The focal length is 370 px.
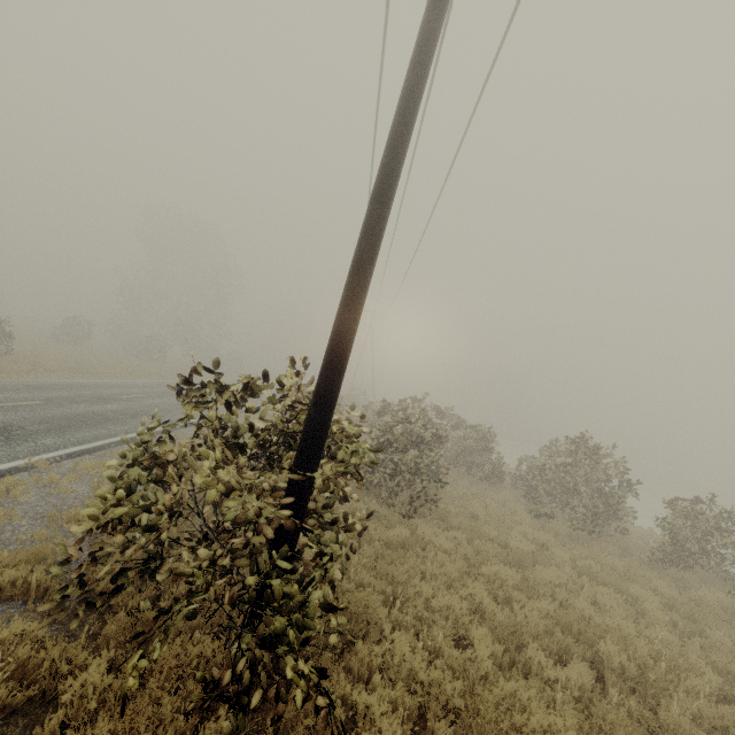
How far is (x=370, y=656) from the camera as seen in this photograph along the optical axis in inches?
190

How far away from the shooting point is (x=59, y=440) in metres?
9.55

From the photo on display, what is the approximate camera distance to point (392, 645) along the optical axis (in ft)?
16.6

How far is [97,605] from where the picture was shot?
4.18 metres

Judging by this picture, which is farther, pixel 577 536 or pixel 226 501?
pixel 577 536

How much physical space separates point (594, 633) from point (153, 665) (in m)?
7.51

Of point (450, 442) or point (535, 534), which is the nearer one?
point (535, 534)

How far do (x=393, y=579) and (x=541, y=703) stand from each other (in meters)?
2.83

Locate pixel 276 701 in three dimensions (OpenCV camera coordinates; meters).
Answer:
(-0.79, 2.87, 3.16)

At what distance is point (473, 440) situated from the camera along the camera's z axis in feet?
58.2

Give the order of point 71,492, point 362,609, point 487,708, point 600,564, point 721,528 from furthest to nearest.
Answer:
1. point 721,528
2. point 600,564
3. point 71,492
4. point 362,609
5. point 487,708

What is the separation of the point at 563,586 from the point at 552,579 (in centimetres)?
51

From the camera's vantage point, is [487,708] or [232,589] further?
[487,708]

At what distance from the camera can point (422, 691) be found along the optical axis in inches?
178

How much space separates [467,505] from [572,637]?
609 centimetres

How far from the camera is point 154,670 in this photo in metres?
4.10

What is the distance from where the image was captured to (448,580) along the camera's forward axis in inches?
292

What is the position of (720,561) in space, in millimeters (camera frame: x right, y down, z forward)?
(10127, 5549, 10539)

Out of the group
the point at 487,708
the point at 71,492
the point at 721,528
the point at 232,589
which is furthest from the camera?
the point at 721,528
